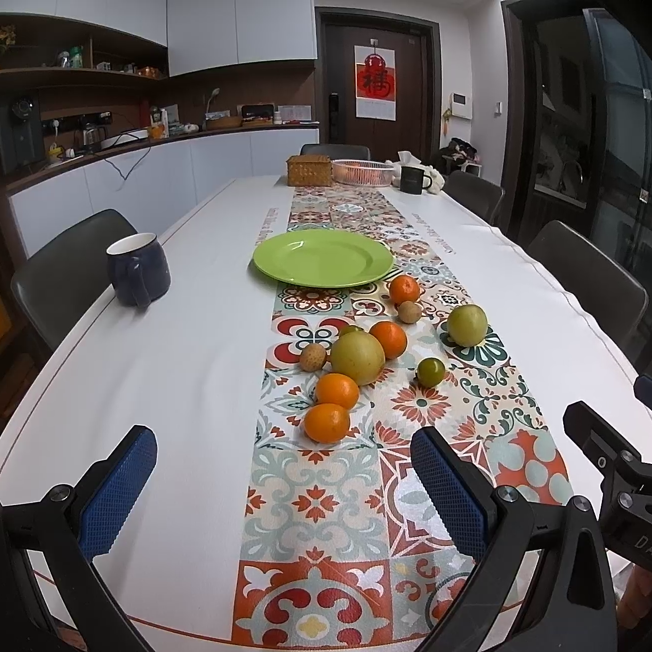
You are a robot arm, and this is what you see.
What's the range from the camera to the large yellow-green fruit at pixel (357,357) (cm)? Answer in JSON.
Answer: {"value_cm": 25.7}
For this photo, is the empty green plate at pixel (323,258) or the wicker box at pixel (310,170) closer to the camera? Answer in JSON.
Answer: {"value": "empty green plate"}
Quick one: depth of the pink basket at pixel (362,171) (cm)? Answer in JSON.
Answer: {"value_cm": 97.5}
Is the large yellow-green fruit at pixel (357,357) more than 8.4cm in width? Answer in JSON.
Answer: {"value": false}
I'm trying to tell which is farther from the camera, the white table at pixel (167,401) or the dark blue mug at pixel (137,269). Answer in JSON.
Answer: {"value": "dark blue mug"}
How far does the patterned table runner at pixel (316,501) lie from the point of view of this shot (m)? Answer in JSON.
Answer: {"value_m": 0.198}
